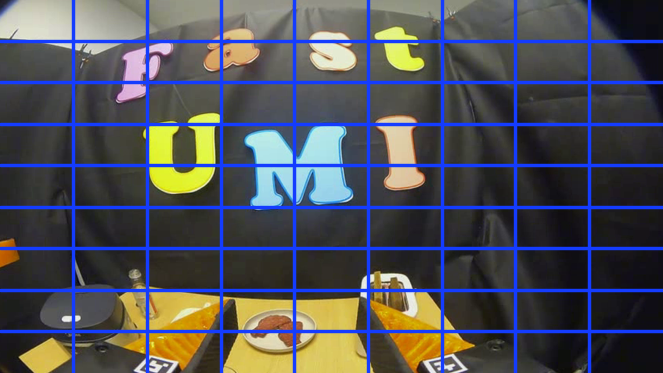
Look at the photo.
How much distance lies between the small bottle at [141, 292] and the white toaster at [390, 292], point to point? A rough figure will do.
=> 70 centimeters.
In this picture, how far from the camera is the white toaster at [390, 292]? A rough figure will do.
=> 50 centimeters.
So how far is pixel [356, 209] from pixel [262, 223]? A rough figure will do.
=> 32 centimeters.
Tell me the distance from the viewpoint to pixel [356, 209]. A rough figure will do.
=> 86 centimeters.
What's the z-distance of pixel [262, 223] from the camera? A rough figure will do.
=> 82 centimeters.
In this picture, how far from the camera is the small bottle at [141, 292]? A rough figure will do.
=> 52 centimeters.
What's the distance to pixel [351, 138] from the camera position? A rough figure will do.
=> 87 centimeters.
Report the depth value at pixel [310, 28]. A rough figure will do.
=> 86 centimeters.
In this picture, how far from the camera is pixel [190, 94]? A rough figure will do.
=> 78 centimeters.
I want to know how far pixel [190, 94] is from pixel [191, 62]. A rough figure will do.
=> 17 centimeters.
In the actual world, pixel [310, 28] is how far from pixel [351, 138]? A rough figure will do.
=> 58 centimeters.
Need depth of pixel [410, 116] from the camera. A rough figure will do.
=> 91 centimeters.
